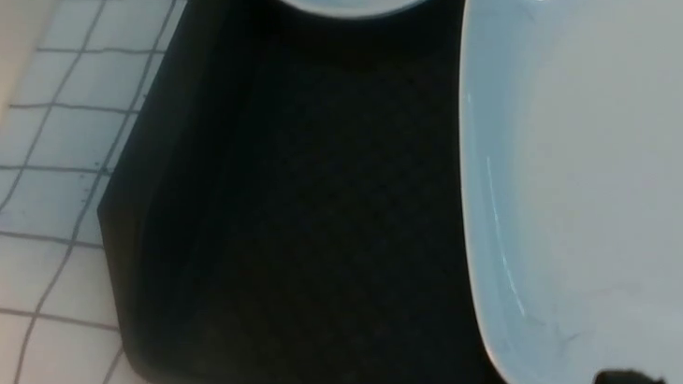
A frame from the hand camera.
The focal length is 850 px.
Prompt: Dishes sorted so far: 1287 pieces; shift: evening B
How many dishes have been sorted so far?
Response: So far, 1287 pieces have been sorted.

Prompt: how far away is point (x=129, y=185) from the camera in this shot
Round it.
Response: About 16in from the camera.

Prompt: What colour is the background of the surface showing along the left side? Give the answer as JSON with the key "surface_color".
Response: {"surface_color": "white"}

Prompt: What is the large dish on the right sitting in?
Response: The large dish is sitting in a black tray.

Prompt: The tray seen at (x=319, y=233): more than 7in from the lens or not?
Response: yes

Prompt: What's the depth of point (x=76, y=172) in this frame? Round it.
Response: Roughly 18in.

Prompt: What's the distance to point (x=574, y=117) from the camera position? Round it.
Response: 15in from the camera.

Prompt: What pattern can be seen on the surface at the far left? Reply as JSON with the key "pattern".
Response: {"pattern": "grid of dark lines"}

